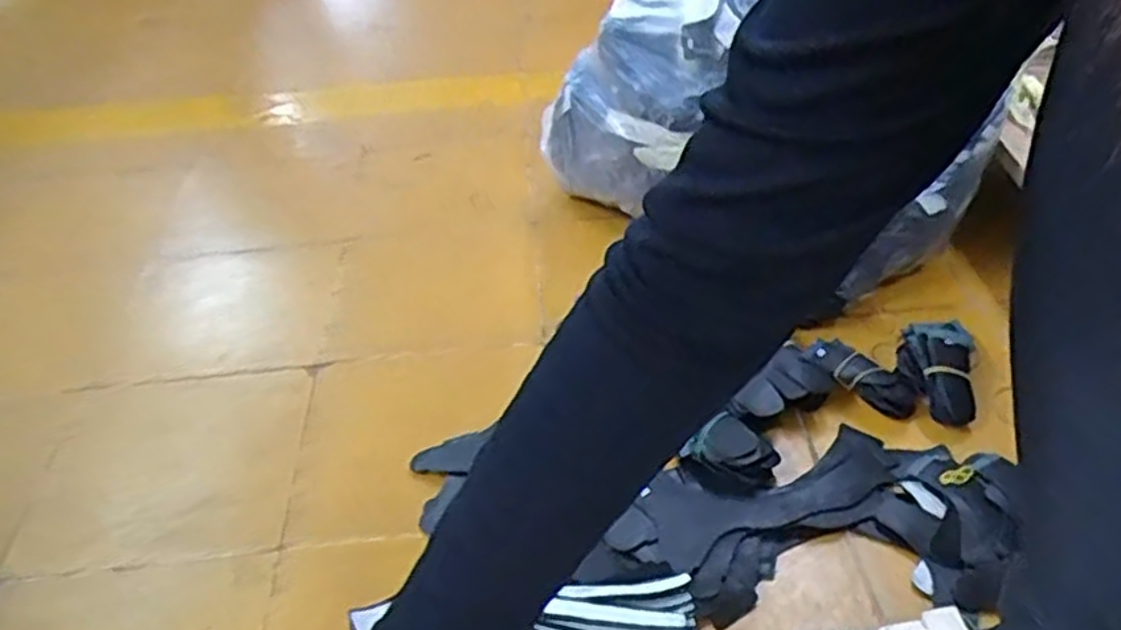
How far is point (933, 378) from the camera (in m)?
0.668
